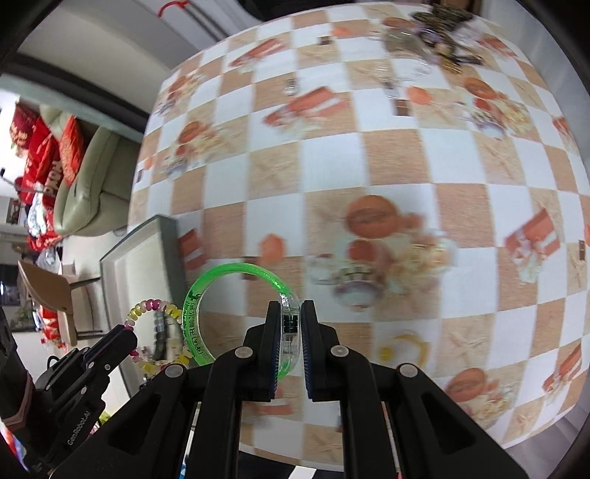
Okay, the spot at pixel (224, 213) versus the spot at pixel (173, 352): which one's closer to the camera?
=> The spot at pixel (173, 352).
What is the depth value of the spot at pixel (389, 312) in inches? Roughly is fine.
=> Around 7 inches.
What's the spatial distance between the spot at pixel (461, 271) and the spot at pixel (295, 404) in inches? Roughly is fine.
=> Around 9 inches.
